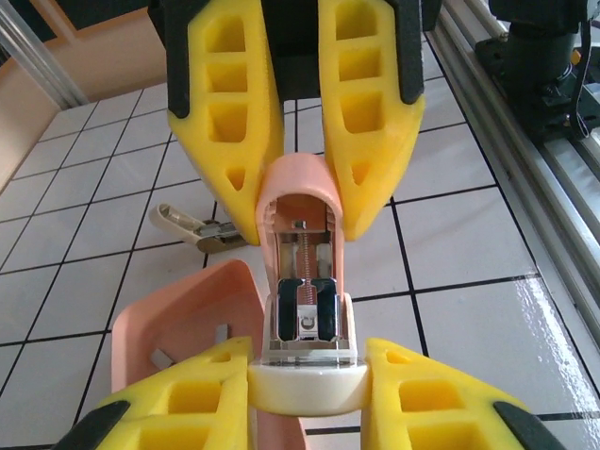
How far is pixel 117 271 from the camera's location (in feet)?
1.379

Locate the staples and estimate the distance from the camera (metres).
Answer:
(162, 357), 0.330 metres

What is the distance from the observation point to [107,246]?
17.72 inches

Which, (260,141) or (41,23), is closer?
(260,141)

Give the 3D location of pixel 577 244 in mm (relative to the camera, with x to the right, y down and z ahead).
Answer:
(223, 16, 299)

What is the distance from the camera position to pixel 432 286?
0.311 meters

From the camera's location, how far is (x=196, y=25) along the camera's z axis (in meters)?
0.098

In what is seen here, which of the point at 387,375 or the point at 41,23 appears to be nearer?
the point at 387,375

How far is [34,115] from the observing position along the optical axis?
2.293ft

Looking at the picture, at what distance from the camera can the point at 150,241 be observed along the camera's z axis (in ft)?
1.426

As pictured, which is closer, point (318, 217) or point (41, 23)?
point (318, 217)

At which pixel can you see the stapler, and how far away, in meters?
(304,314), 0.086 meters

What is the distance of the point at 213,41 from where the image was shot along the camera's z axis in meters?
0.101

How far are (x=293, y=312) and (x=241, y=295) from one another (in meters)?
0.274

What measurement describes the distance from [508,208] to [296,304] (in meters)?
0.318

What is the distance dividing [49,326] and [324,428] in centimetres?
44.1

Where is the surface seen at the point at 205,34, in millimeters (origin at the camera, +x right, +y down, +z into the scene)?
(-25, -50, 98)

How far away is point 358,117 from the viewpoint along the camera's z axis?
100 mm
